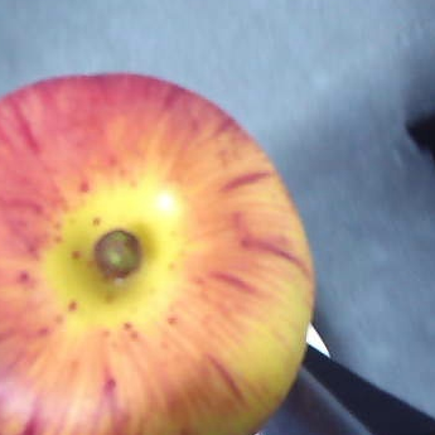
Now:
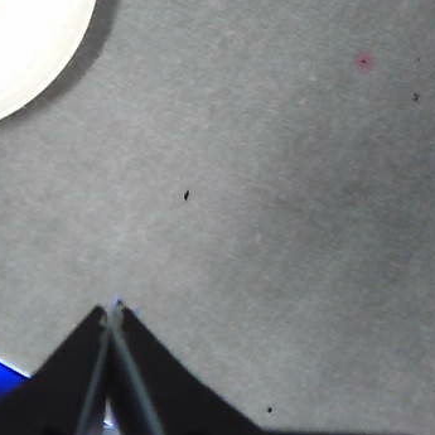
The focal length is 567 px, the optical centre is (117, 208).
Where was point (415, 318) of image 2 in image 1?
out of view
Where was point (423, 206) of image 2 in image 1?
out of view
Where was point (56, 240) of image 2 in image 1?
out of view
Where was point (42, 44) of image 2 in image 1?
out of view
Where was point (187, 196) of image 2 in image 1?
out of view
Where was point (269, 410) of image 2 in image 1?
out of view
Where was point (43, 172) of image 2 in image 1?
out of view
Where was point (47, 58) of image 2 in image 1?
out of view
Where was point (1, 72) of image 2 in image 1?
out of view
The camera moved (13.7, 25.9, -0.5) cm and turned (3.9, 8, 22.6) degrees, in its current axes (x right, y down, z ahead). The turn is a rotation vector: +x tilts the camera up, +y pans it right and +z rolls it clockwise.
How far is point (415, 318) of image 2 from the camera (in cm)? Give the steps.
Match in image 1: out of view, so can't triangulate
Estimated depth: about 32.4 cm
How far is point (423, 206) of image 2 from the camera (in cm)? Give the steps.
Match in image 1: out of view, so can't triangulate
Estimated depth: about 33.1 cm
